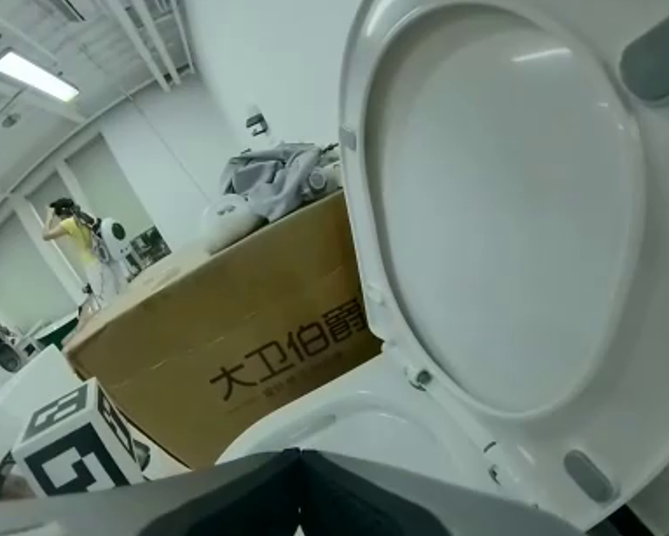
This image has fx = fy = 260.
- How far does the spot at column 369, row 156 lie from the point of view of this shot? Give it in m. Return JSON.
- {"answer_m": 0.27}
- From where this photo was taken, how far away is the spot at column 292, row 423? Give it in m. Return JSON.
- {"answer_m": 0.37}
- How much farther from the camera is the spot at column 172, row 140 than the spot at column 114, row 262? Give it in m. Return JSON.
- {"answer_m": 0.75}
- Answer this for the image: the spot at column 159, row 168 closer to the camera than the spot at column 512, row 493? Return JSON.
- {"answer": false}
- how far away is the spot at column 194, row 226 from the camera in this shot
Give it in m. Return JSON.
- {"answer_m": 3.17}
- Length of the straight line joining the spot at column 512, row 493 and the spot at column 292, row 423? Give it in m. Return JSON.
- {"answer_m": 0.32}
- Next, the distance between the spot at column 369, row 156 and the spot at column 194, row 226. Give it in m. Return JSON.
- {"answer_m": 3.45}
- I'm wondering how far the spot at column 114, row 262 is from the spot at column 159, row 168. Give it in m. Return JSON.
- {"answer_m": 1.42}
